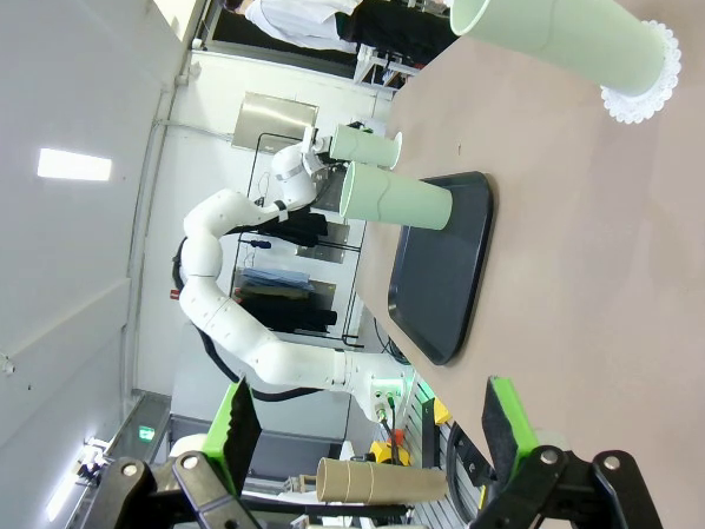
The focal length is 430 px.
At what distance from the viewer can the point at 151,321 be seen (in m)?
4.251

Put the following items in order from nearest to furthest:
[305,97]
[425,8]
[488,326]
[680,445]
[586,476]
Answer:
[586,476]
[680,445]
[488,326]
[425,8]
[305,97]

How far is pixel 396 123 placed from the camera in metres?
1.077

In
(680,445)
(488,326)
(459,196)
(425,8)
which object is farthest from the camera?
(425,8)

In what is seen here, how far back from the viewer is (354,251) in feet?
14.554

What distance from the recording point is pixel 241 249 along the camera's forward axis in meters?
4.303

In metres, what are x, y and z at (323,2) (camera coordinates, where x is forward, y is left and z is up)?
(2.040, 0.166, 1.431)

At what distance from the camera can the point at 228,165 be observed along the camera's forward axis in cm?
422.5

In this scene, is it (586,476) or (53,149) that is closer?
(586,476)

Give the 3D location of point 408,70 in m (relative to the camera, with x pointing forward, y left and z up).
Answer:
(3.006, -0.417, 1.478)

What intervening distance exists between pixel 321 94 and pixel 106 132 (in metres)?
2.253

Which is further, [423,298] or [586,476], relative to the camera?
[423,298]

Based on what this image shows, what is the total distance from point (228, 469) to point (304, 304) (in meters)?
4.181

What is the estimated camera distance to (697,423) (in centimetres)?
18.5

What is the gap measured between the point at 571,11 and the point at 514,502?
11.11 inches

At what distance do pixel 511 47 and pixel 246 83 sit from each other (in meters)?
4.481

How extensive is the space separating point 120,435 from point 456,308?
437.3cm

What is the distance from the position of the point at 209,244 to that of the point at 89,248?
2.584 m

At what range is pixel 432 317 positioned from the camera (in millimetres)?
622

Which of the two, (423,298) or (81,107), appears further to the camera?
(81,107)

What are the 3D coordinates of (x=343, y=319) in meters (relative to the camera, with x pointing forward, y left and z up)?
(4.471, 0.094, -0.581)

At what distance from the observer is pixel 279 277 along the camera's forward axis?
425.6 cm

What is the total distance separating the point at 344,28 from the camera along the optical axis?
223.6 centimetres
